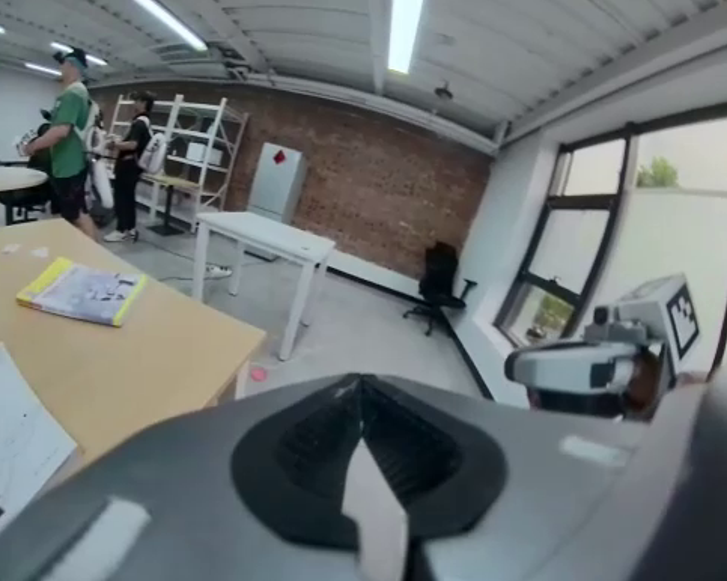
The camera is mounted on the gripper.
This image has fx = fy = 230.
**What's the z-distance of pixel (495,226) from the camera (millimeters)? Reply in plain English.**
From the viewpoint of this photo, pixel (495,226) is 2410 millimeters away.

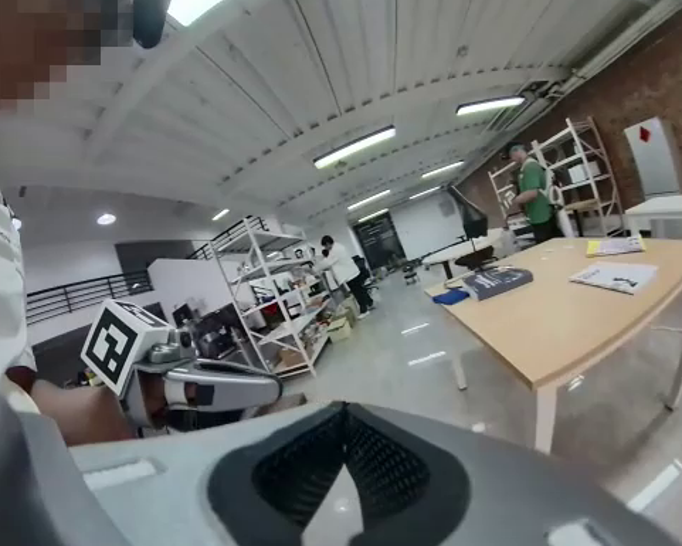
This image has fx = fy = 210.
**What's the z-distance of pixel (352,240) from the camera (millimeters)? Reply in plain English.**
From the viewpoint of this photo, pixel (352,240) is 5676 millimeters away.

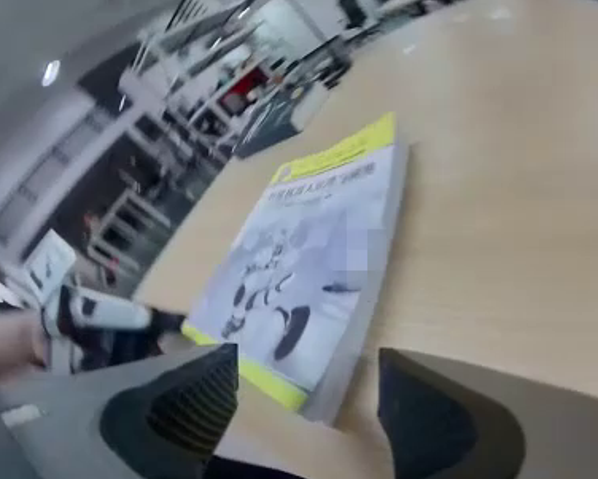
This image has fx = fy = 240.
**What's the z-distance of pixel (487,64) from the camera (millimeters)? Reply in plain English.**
From the viewpoint of this photo, pixel (487,64) is 214 millimeters away.

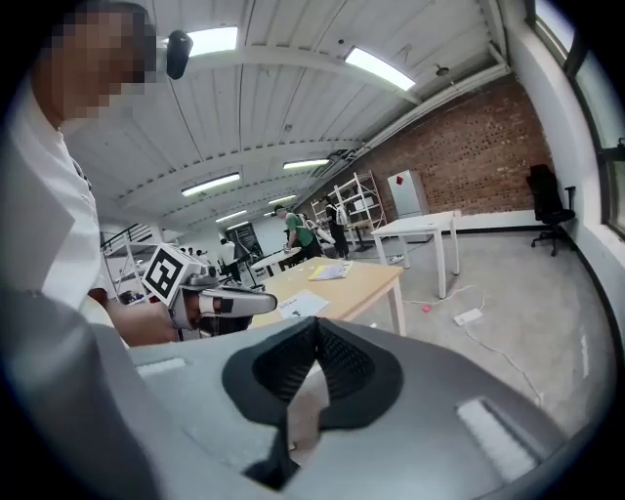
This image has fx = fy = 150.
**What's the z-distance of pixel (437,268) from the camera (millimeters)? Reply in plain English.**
From the viewpoint of this photo, pixel (437,268) is 1637 millimeters away.

